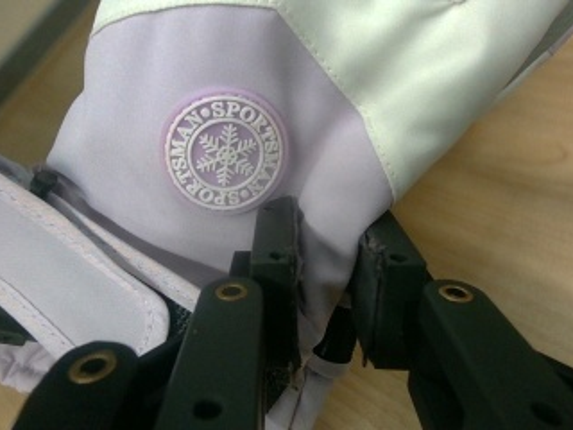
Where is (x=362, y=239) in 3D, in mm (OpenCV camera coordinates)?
(17, 6, 89)

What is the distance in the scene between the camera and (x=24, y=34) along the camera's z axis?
0.209 m

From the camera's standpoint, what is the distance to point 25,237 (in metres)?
0.082

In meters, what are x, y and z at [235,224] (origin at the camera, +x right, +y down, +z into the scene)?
(-0.012, 0.002, 0.091)

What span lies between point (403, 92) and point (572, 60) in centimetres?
17.7

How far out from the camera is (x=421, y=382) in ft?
0.243

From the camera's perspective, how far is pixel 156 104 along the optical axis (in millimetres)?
80

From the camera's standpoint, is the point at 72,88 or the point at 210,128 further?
the point at 72,88

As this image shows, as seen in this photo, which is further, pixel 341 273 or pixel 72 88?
pixel 72 88

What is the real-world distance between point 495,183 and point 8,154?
27.0 cm

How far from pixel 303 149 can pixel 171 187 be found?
30mm

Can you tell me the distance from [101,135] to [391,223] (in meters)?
0.067

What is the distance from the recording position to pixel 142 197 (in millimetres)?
87

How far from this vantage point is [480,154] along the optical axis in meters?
0.193

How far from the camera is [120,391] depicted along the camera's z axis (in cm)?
5.0

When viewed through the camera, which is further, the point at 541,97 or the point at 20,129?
the point at 20,129

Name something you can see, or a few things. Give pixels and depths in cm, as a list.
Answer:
- round snowflake badge (224,151): 8.3 cm
- glove (172,99): 7.9 cm

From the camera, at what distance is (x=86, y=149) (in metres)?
0.085
